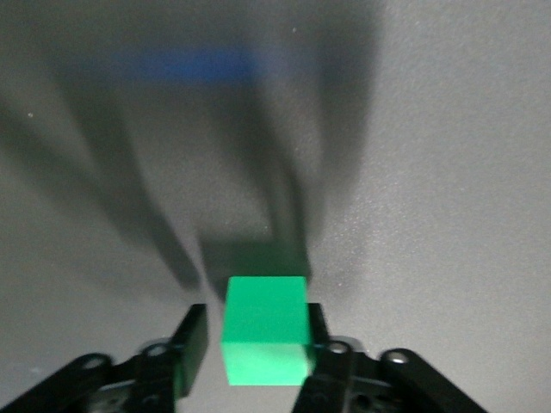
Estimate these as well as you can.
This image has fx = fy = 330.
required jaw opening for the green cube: 3.6cm.
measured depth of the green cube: 13.6cm.
